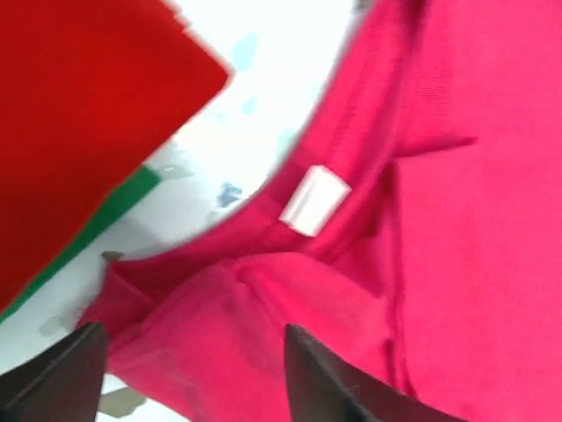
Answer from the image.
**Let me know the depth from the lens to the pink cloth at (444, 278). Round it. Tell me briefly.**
Somewhere near 9 in.

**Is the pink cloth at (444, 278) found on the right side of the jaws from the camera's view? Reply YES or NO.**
YES

